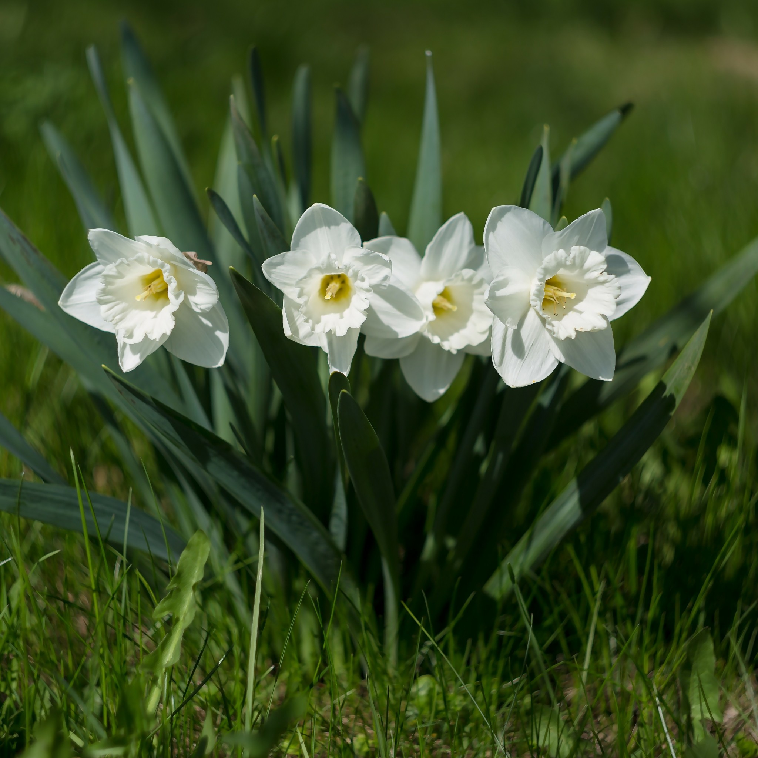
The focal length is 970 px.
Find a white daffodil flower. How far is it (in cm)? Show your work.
Position in the image: (439, 304)
Opposite edges: (429, 401), (449, 219)
Size in pixels = sqrt((449 - 429)**2 + (401 - 219)**2) = 183 px
Actual size ~ 9.2 cm
Depth = focal length * actual size / size in pixels = 970 * 9.2 / 183 = 48.8 cm
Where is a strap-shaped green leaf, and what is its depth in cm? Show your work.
Position in the image: (603, 468)
Opposite edges: (493, 596), (709, 316)
Size in pixels = sqrt((709 - 493)**2 + (596 - 316)**2) = 354 px
Actual size ~ 18.9 cm
Depth = focal length * actual size / size in pixels = 970 * 18.9 / 354 = 51.8 cm
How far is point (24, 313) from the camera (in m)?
0.527
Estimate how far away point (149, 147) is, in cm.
58.2
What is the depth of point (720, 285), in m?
0.530
